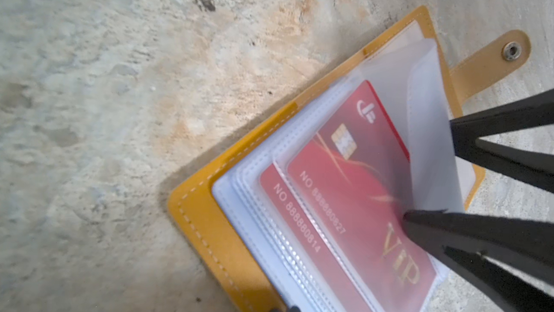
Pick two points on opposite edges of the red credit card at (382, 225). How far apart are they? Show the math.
Real size ≈ 8.4 cm
Opposite edges: (325, 123), (424, 300)
Size in the image = sqrt((424 - 325)^2 + (300 - 123)^2) = 203 px
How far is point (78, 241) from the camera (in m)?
0.07
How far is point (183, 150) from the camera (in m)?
0.09
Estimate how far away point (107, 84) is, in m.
0.08
